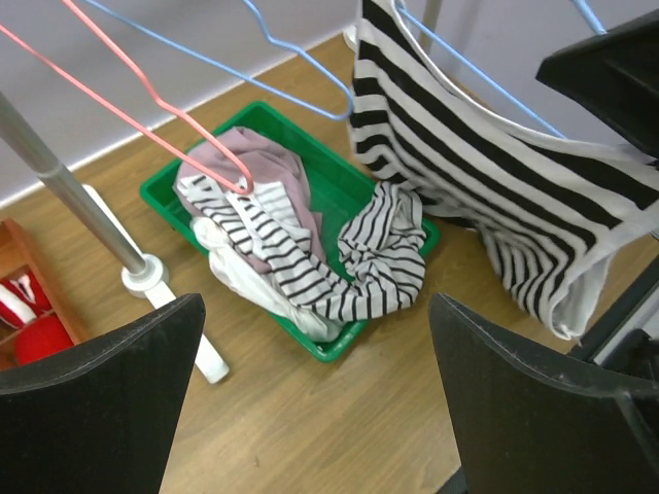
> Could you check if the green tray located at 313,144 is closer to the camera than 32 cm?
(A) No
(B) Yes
(A)
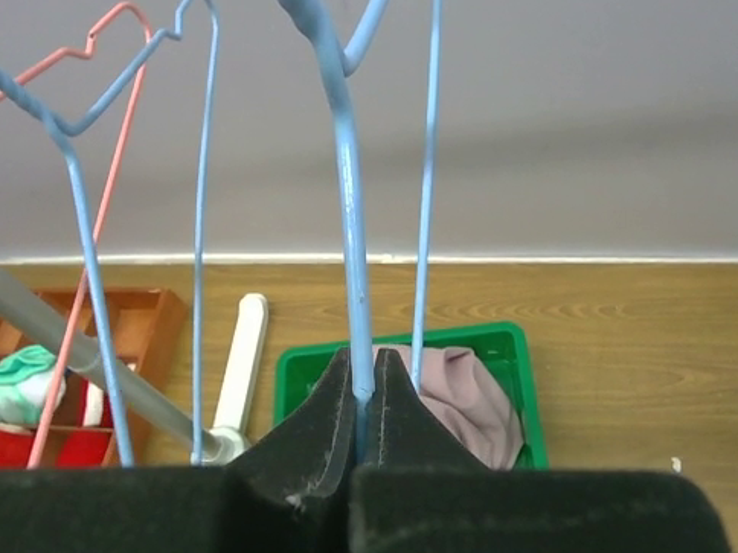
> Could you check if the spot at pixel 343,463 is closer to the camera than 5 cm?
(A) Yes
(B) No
(B)
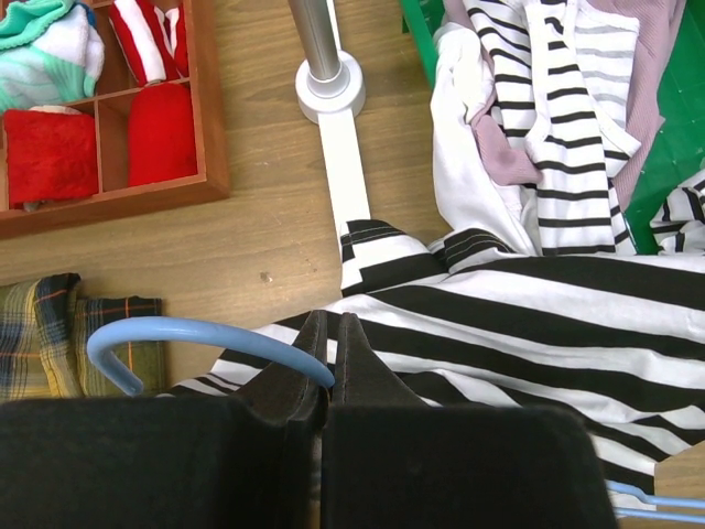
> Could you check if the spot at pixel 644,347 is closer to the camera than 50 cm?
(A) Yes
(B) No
(A)
